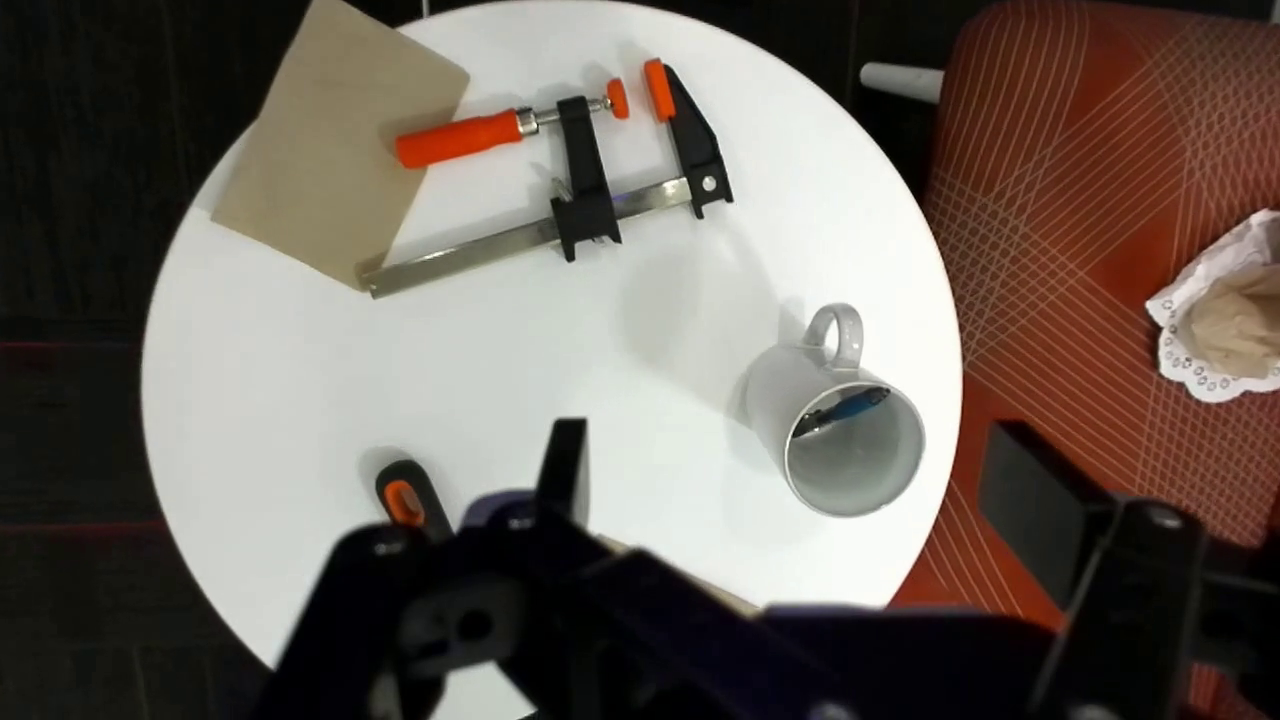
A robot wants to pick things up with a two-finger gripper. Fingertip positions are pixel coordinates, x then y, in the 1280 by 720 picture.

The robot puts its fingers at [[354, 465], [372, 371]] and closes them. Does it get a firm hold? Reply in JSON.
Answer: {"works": false, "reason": "misses"}

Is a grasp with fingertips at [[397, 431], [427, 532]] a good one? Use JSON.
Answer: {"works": true}

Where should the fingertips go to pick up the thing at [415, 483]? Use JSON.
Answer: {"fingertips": [[375, 503], [447, 477]]}

